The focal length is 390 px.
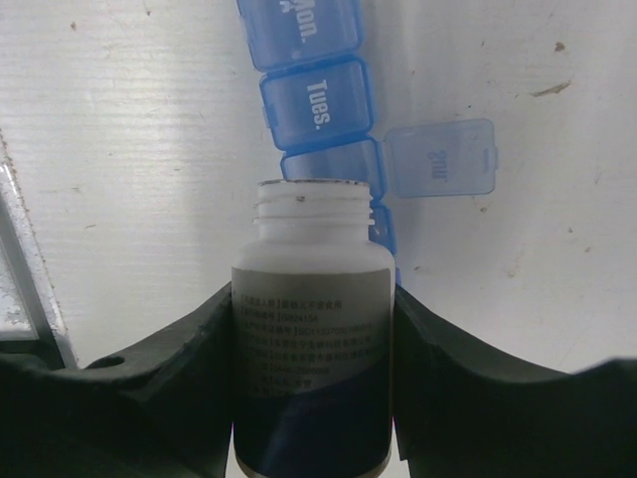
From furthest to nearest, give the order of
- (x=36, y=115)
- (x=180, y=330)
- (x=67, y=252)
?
(x=67, y=252) > (x=36, y=115) > (x=180, y=330)

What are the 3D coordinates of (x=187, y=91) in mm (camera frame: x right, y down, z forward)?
(-53, -60, 158)

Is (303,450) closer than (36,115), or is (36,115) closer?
(303,450)

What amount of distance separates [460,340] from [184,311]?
154 millimetres

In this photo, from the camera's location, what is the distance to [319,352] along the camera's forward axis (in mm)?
100

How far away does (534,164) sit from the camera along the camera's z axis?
178 mm

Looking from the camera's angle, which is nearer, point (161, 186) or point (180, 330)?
point (180, 330)

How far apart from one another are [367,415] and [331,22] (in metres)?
0.121

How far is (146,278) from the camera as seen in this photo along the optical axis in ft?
0.637

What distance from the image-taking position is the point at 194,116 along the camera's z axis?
163mm

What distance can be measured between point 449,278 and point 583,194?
2.90 inches

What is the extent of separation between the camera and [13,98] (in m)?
0.157

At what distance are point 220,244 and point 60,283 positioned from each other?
84 mm

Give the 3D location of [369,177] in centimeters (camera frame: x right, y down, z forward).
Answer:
(2.0, -2.4, 15.5)

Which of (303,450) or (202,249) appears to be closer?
(303,450)

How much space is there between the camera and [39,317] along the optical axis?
7.98 inches

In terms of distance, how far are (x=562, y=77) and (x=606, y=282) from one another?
113 mm

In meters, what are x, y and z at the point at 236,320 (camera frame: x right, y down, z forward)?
(-0.023, 0.023, 0.112)

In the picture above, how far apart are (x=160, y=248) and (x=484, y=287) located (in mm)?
165

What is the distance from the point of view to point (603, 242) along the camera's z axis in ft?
0.644

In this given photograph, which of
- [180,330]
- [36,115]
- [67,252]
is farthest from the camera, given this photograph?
[67,252]

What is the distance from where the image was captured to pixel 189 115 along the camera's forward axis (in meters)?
0.162

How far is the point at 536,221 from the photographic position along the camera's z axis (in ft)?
0.624
